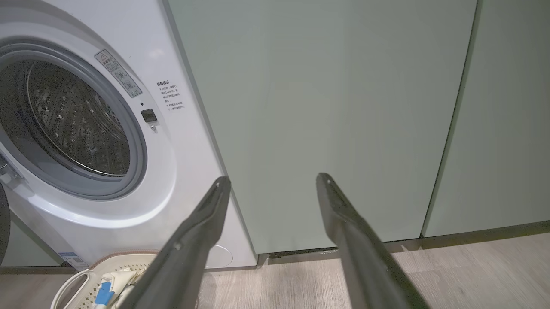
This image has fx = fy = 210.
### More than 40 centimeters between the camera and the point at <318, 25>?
No.

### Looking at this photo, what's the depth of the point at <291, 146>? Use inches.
14.8

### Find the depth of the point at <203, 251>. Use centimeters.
7.4

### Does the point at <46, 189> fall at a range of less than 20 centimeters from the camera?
No.

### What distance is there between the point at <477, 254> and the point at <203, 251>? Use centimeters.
75.2

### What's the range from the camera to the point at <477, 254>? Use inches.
20.6

